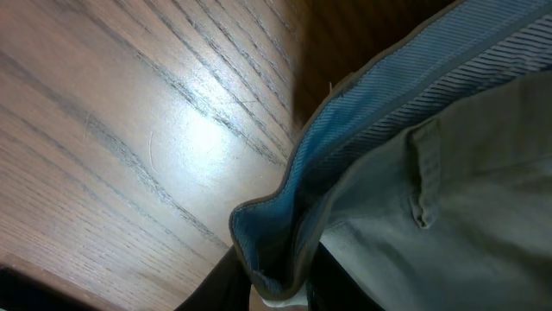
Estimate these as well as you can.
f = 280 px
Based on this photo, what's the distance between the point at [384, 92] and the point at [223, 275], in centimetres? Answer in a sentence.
The straight-line distance between the point at [384, 92] and the point at [223, 275] is 8.1 cm.
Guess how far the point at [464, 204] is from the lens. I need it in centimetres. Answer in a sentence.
Along the camera's viewing axis, the point at [464, 204] is 13.1 cm out.
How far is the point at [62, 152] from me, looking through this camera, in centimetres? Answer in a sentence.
The point at [62, 152] is at a depth of 13.5 cm.
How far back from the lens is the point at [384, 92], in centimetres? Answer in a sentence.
The picture puts the point at [384, 92] at a depth of 10.2 cm.
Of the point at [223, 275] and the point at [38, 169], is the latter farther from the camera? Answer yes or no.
Yes
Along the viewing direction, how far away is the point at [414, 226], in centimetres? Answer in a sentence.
The depth of the point at [414, 226] is 13.8 cm.
